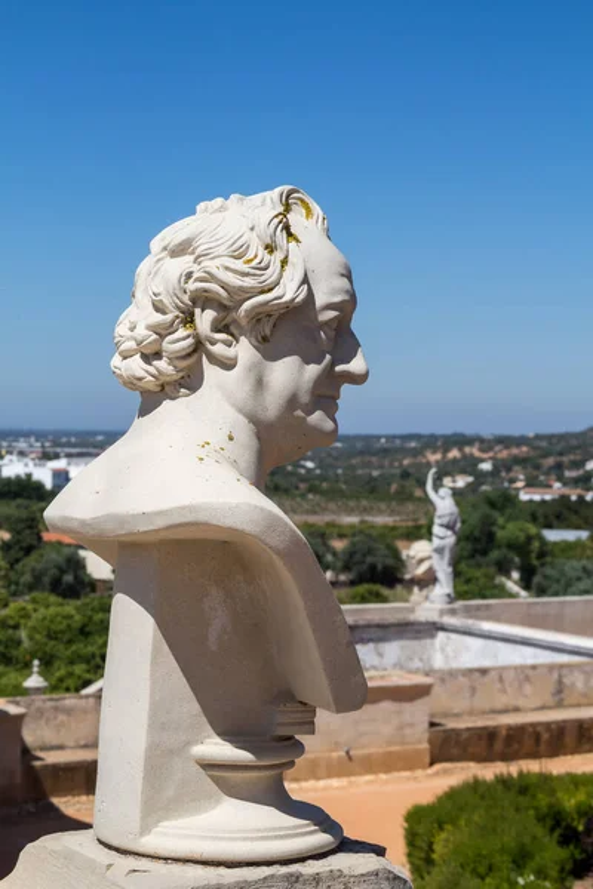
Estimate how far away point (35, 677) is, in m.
11.852
